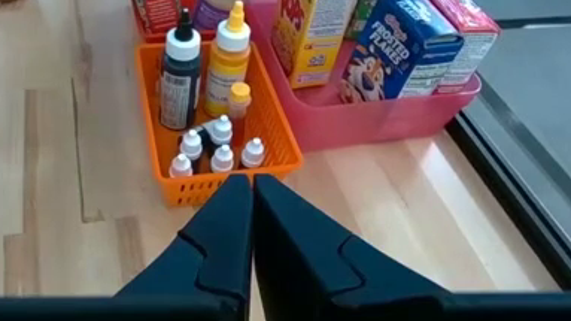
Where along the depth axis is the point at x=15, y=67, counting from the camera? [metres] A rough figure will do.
The camera is 0.44 metres from the point at x=15, y=67.

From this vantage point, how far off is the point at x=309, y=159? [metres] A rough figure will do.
It's 0.45 metres away.

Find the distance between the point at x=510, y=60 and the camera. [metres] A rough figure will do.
Around 2.19 metres.

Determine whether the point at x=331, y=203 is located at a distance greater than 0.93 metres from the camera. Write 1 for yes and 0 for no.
0

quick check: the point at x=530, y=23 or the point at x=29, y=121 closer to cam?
the point at x=29, y=121

